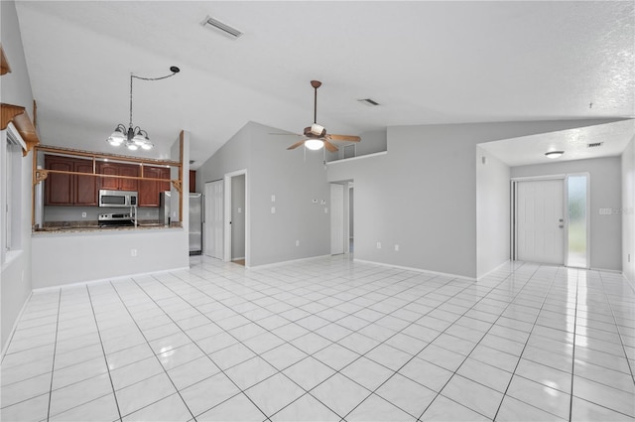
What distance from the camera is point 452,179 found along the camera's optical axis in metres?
4.93

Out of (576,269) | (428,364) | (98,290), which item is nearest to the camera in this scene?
(428,364)

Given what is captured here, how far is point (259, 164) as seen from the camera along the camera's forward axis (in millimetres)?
5738

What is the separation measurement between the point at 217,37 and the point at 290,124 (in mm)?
3001

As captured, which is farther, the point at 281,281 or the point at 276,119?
the point at 276,119

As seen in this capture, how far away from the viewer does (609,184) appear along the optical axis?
209 inches

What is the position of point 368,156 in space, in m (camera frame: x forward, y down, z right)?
(6.17, -1.23, 1.15)

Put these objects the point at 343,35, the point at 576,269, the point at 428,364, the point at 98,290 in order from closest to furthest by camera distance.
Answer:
the point at 428,364 < the point at 343,35 < the point at 98,290 < the point at 576,269

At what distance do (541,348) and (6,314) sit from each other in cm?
481

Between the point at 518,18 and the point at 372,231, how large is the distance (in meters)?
4.53

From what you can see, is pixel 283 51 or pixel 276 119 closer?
pixel 283 51

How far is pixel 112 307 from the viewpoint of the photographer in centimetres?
344

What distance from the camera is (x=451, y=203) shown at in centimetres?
493

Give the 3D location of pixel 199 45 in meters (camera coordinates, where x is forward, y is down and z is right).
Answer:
(3.12, -1.88, -1.34)

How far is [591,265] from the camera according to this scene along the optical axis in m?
5.50

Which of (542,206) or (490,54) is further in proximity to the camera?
(542,206)

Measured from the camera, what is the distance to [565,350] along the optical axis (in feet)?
7.87

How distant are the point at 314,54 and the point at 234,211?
14.4 feet

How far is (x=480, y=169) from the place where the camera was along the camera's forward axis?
4.83 m

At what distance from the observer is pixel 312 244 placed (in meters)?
6.76

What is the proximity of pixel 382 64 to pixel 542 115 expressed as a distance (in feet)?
8.11

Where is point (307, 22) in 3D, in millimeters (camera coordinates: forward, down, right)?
(2482, -1708, -94)

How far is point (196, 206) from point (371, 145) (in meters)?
4.87
